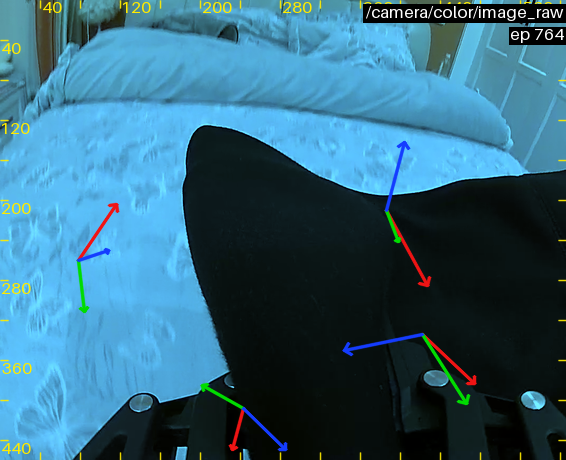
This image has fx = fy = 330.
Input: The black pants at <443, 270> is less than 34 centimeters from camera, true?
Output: yes
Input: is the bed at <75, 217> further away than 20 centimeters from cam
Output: yes
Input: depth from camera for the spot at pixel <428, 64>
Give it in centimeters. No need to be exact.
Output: 197 centimeters
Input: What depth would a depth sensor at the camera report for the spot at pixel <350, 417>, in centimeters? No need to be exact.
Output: 7 centimeters
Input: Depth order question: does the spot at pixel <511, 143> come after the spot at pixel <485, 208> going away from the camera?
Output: yes
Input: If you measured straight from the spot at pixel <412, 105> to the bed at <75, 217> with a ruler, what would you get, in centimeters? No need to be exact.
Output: 99 centimeters
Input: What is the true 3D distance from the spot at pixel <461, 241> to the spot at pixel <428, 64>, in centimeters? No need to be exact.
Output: 238 centimeters
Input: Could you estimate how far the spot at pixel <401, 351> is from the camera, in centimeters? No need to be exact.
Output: 9 centimeters
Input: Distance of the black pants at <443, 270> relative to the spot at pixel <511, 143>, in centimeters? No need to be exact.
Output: 119 centimeters
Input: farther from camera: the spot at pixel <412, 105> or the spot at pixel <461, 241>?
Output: the spot at pixel <412, 105>
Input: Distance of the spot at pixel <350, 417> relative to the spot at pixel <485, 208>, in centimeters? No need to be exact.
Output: 16 centimeters
